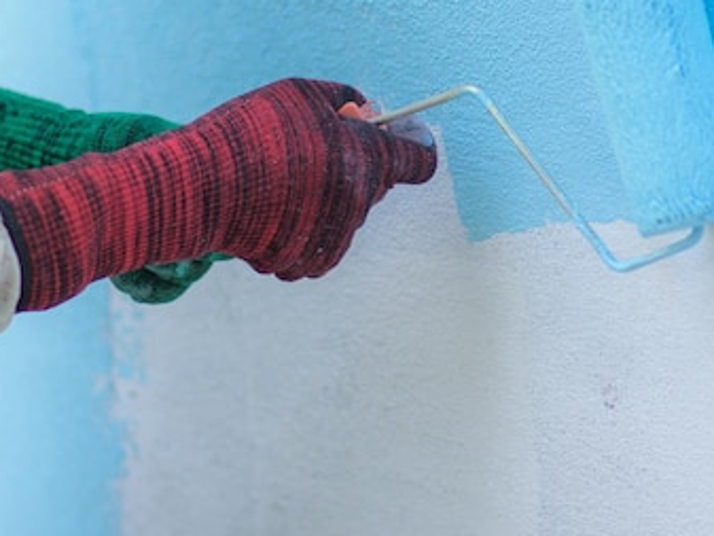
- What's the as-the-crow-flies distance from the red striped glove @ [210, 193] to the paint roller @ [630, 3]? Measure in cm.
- I get 22 cm.
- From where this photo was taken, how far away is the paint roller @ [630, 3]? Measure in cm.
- About 116 cm from the camera.
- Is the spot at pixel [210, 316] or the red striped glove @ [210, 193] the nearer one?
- It's the red striped glove @ [210, 193].
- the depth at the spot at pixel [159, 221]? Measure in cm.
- The spot at pixel [159, 221] sits about 122 cm away.
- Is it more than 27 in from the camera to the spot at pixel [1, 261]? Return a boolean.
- true
